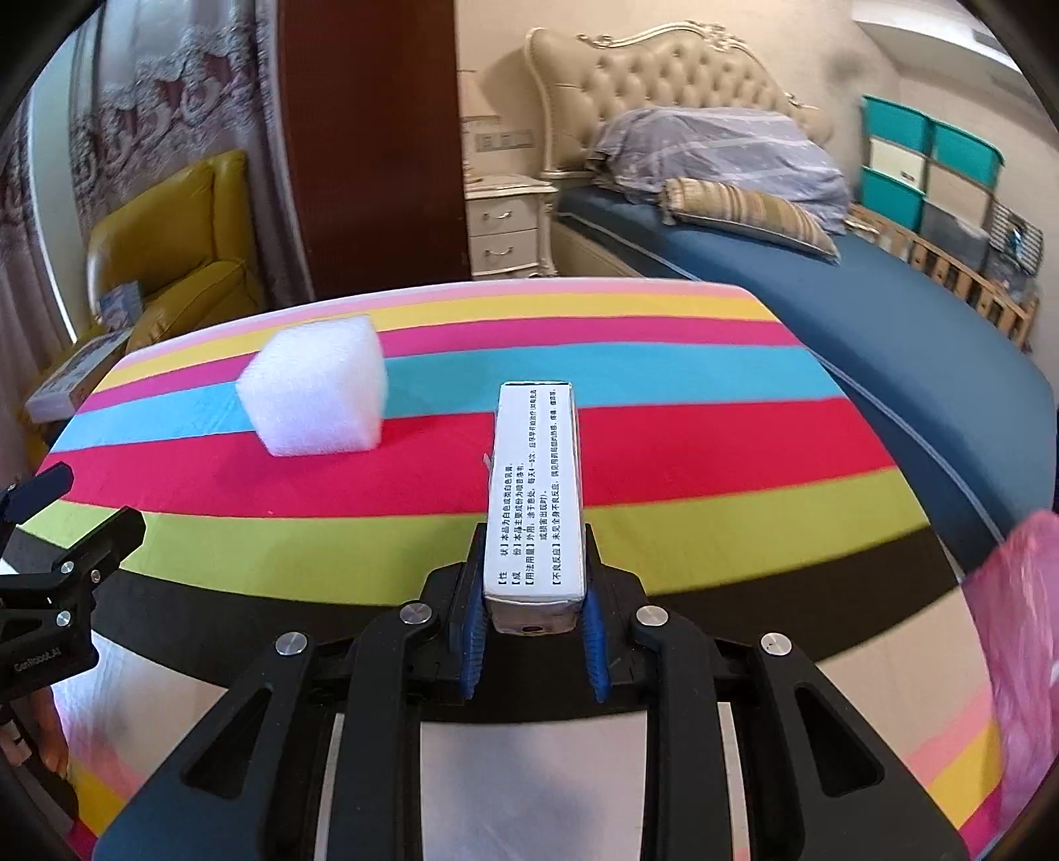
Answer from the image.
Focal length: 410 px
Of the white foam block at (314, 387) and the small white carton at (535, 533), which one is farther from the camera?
When the small white carton at (535, 533) and the white foam block at (314, 387) are compared by camera distance, the farther is the white foam block.
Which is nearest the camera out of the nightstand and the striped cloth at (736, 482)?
Between the striped cloth at (736, 482) and the nightstand, the nearer to the camera turns out to be the striped cloth.
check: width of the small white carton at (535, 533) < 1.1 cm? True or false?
false
